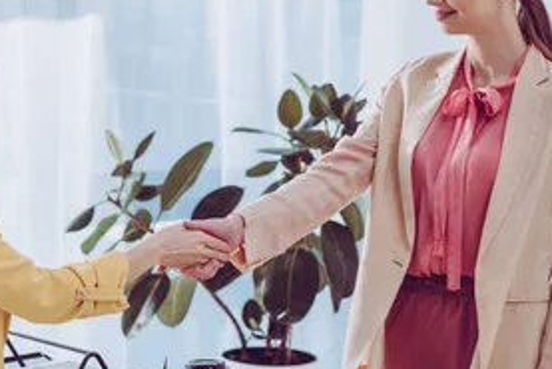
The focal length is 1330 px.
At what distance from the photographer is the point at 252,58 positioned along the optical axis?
3.99 m

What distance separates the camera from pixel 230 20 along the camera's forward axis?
12.9 feet

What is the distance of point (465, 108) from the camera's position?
2243 millimetres

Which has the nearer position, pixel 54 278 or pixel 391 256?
pixel 54 278

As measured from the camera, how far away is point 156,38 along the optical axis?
146 inches

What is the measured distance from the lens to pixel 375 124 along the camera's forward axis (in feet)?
7.89

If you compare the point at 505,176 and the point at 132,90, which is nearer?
the point at 505,176

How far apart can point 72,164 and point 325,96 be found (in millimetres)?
696

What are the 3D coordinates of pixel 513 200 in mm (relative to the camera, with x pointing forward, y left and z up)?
(2127, -376, -25)

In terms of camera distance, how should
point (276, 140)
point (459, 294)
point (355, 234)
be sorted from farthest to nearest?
point (276, 140) > point (355, 234) > point (459, 294)

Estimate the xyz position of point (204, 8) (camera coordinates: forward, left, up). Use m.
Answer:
(3.83, 0.21, 0.50)

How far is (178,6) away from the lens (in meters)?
3.76

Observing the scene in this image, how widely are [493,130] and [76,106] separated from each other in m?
1.57

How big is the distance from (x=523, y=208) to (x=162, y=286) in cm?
133

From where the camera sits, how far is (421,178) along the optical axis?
2.24 m

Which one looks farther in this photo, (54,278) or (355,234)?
(355,234)

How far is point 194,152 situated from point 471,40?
3.38 ft

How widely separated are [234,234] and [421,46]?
1777mm

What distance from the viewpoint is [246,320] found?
11.2 feet

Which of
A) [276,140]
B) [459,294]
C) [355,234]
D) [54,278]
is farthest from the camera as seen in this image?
[276,140]

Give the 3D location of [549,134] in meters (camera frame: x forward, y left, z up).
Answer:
(2.14, -0.44, 0.08)

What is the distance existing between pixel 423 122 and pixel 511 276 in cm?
32

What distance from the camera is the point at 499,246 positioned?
83.3 inches
